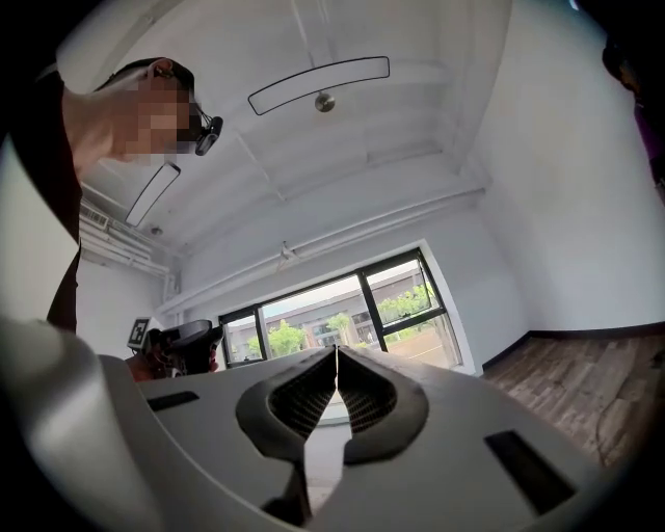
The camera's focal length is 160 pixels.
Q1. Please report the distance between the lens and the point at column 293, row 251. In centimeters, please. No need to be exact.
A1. I'd say 169 cm.

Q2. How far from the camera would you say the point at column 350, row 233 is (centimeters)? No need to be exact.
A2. It's 164 cm away.

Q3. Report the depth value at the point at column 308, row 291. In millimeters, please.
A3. 2211 mm or so.

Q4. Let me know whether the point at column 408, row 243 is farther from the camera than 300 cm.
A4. No.

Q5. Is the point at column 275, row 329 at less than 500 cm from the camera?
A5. Yes.

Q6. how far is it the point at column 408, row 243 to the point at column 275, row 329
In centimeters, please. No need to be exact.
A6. About 220 cm apart.

